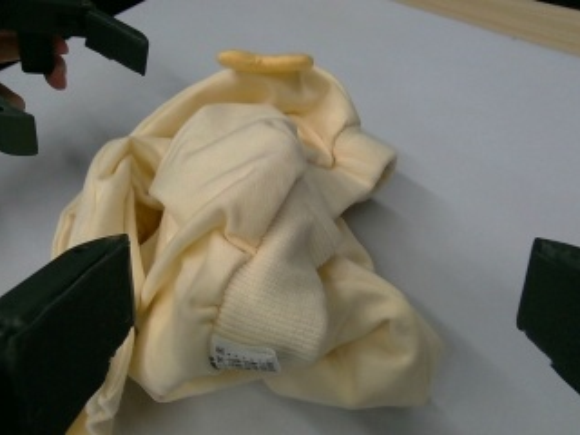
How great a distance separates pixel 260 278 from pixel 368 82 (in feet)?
0.769

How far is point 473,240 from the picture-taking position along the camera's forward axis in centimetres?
20.3

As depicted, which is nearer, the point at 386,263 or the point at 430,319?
the point at 430,319

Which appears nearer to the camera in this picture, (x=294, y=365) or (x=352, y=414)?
(x=294, y=365)

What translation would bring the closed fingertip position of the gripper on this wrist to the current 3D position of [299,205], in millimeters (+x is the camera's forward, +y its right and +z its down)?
(14, -4, -10)

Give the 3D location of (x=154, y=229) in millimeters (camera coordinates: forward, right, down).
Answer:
(160, -55, 5)

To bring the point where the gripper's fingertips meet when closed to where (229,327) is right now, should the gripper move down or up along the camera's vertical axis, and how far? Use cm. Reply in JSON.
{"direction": "down", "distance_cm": 2.3}

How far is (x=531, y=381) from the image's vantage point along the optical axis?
15.9 centimetres

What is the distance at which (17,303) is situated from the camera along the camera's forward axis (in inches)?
2.38

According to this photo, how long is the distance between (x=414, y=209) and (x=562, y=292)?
5.84 inches

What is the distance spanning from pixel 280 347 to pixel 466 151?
0.189 m

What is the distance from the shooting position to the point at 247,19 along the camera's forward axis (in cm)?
40.7

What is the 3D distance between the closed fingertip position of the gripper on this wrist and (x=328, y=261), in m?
0.029

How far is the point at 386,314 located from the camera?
0.428 feet

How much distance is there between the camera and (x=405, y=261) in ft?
0.665

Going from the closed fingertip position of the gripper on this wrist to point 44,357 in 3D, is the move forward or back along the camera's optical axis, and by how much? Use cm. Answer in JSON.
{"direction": "back", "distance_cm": 5.3}

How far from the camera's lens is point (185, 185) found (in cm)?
13.2

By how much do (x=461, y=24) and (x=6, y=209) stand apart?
0.388 meters

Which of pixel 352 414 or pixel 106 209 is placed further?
pixel 352 414

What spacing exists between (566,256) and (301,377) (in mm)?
105

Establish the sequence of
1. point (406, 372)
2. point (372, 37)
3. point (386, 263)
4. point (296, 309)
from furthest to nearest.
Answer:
1. point (372, 37)
2. point (386, 263)
3. point (406, 372)
4. point (296, 309)

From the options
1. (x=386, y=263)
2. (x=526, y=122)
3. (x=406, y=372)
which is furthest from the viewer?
(x=526, y=122)

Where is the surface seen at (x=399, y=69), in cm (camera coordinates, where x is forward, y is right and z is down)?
(30.4, 8.5, -11.4)

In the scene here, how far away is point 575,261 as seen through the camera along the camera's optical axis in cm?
7.3

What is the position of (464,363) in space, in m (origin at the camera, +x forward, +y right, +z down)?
(0.168, 0.074, 0.062)

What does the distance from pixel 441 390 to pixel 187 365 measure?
11.0cm

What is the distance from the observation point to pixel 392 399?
0.143 meters
